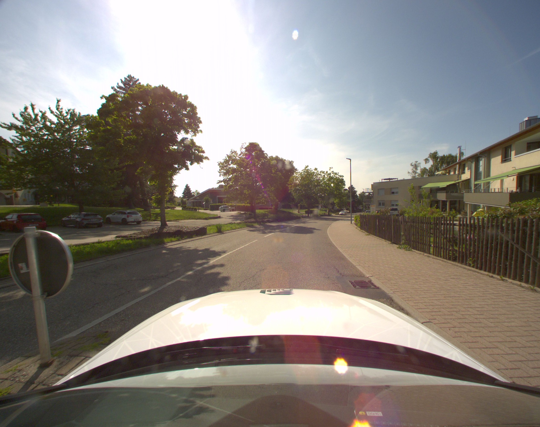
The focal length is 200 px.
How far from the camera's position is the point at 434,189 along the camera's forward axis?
4033 centimetres

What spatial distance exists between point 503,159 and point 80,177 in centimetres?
4742

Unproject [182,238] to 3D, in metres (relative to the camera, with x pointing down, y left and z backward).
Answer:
(1.49, 5.19, -11.52)

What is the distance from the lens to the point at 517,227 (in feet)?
12.6

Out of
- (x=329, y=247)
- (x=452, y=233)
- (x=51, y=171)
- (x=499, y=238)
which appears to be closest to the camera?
(x=499, y=238)

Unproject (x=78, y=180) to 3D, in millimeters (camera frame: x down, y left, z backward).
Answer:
(-3260, 20361, -21107)

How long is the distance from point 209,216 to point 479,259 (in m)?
32.8

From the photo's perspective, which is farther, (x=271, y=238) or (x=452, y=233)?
(x=271, y=238)

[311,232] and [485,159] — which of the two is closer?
[311,232]

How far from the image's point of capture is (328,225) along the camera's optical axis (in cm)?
2316

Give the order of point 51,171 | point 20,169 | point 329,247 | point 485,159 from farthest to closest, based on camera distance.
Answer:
point 485,159 → point 51,171 → point 20,169 → point 329,247

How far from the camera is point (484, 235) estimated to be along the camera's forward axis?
4.61m

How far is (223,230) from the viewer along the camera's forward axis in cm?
1597

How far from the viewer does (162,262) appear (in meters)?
6.45

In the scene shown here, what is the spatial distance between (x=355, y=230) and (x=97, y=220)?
23.6m

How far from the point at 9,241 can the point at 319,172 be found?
138 feet

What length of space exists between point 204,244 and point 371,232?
975 centimetres

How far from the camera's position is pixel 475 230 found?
478cm

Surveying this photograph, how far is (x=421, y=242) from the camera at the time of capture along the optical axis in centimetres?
690

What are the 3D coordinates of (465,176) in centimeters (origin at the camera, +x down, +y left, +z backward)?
(-563, -3092, -3251)

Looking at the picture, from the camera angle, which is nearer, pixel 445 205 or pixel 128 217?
pixel 128 217

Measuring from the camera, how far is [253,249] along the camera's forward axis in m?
8.67

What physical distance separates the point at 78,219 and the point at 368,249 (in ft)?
78.4
